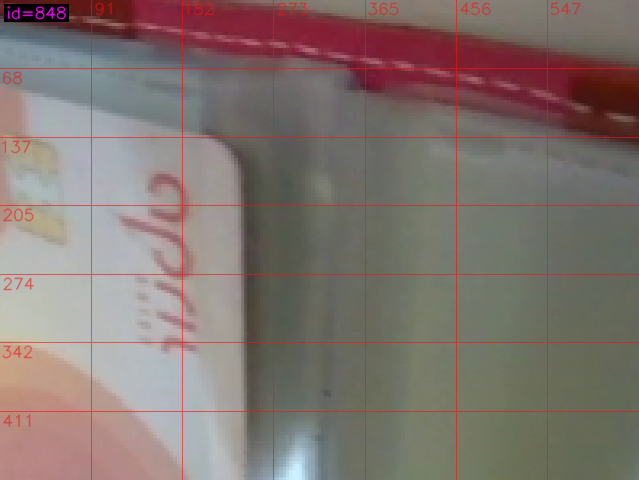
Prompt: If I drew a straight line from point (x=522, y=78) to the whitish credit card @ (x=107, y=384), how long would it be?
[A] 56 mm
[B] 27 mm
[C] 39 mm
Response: [A]

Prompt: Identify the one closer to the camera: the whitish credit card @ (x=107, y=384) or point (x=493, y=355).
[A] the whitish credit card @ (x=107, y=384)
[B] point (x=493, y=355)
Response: [B]

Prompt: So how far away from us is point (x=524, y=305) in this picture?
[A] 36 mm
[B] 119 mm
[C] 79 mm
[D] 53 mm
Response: [C]

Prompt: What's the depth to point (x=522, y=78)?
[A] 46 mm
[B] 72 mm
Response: [B]

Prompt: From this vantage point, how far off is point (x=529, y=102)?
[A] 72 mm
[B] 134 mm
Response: [A]

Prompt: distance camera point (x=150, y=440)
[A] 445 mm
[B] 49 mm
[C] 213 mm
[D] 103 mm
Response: [D]

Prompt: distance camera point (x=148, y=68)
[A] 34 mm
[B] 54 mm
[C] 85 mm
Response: [C]

